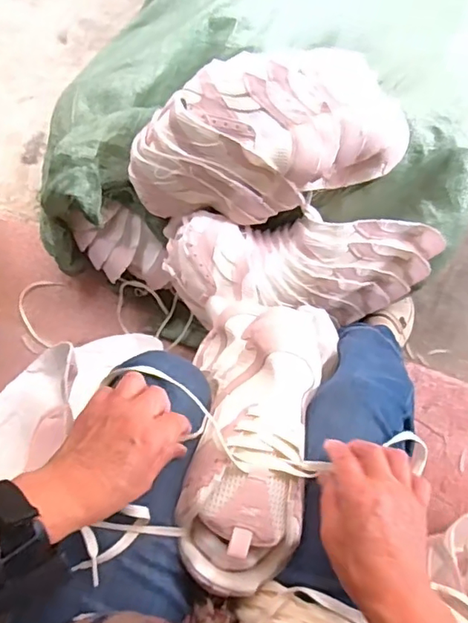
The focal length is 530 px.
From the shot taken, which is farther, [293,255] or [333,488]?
[293,255]

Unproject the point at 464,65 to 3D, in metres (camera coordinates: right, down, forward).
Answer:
(0.350, -0.373, 0.808)

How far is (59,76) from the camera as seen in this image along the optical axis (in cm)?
122.8

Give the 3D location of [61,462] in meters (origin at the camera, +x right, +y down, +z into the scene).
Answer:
(-0.122, 0.107, 0.374)

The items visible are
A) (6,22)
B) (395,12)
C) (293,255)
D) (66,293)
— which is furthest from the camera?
(6,22)

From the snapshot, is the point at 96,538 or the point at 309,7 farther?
the point at 309,7

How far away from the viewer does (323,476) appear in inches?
16.94

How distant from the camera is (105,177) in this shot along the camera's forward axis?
83.0 centimetres

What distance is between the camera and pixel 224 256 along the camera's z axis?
74.5 cm

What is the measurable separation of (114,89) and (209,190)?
26.9 centimetres

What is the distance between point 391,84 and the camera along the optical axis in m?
0.80

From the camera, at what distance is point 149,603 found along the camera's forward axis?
1.392 feet

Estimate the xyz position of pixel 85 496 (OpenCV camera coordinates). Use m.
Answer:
(-0.099, 0.123, 0.348)

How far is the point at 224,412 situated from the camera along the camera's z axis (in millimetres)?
468

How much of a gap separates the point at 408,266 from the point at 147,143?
0.41 m

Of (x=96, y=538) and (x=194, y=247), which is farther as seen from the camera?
(x=194, y=247)

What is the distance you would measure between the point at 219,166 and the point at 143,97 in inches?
9.54

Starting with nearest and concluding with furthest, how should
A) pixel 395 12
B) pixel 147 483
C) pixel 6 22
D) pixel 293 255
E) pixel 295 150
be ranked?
pixel 147 483, pixel 295 150, pixel 293 255, pixel 395 12, pixel 6 22

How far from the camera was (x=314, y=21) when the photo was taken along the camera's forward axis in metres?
0.86

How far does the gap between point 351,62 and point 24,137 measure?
28.54 inches

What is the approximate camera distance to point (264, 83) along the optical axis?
68.3cm

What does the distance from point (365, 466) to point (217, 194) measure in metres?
0.46

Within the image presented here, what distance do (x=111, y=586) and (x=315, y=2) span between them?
873 mm
